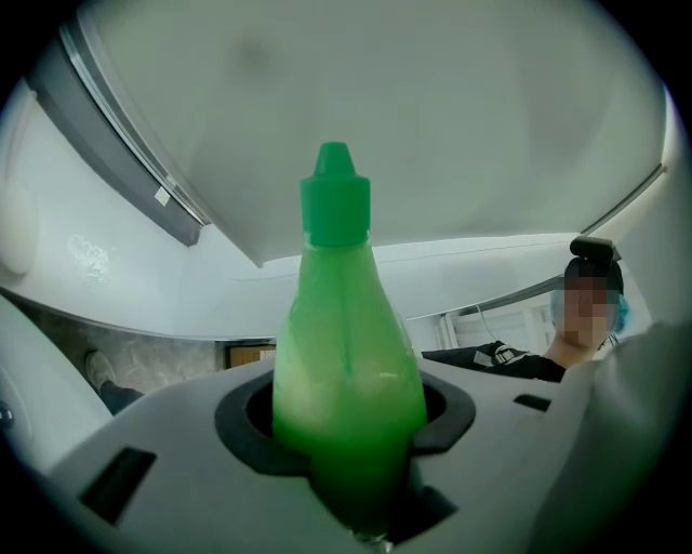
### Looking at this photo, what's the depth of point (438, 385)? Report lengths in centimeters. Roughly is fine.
6 centimeters.

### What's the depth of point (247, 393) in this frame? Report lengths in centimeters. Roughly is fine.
The camera is 6 centimeters from point (247, 393).

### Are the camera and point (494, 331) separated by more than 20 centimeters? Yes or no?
Yes

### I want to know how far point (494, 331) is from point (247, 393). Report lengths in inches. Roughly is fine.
Close to 32 inches.

